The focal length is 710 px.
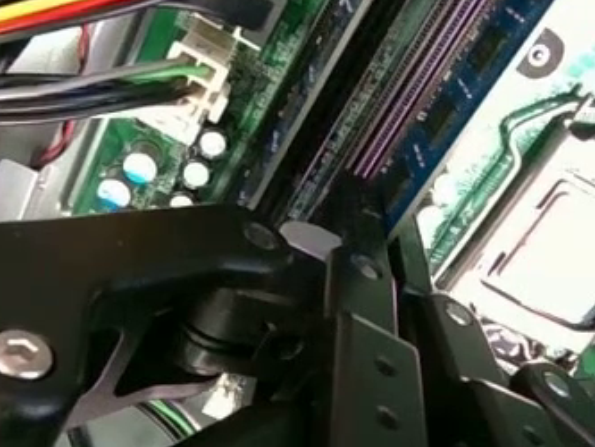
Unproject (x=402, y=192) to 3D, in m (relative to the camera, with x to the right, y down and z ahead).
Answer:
(0.023, -0.007, 0.158)

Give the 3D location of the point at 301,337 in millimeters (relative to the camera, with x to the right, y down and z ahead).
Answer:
(1, 18, 114)

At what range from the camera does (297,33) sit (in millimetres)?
161

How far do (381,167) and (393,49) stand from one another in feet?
0.09

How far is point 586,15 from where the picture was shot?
0.518ft

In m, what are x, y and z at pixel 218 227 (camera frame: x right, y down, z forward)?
(-0.013, 0.001, 0.115)

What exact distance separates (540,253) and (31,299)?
13.5 centimetres

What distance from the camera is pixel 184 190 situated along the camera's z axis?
16.9 centimetres

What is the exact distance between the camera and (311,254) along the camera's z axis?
12.9 centimetres

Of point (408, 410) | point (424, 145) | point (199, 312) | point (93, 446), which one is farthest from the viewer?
point (93, 446)

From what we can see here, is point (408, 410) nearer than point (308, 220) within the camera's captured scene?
Yes

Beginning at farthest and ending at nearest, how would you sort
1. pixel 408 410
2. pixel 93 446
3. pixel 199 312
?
pixel 93 446 → pixel 199 312 → pixel 408 410

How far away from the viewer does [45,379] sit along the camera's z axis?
73mm

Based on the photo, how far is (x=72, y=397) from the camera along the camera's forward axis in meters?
0.07

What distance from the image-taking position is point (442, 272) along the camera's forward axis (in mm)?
185

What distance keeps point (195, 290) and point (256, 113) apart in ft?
0.23

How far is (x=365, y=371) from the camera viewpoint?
94 mm

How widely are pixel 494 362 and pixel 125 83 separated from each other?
81mm

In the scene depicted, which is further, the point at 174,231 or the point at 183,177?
the point at 183,177

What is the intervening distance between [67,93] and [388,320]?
67 mm

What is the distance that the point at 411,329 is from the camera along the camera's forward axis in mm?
130

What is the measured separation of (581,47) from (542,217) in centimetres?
4.1

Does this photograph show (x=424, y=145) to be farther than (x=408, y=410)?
Yes
